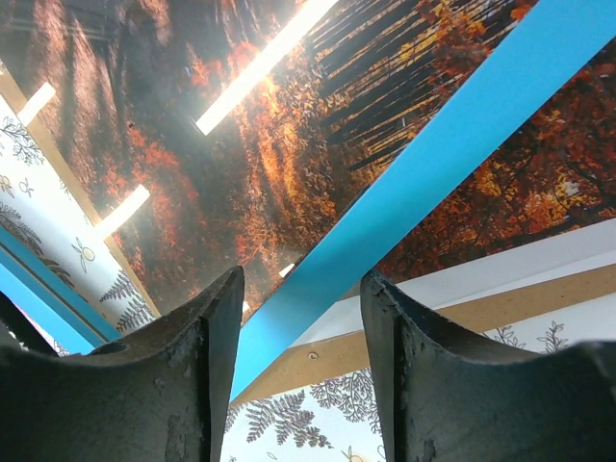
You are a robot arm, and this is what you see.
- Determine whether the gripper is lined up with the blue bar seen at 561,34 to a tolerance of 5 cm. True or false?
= false
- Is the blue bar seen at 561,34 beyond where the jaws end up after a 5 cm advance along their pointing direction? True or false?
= false
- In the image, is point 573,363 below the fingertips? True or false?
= true
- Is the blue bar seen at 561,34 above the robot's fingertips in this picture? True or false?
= true
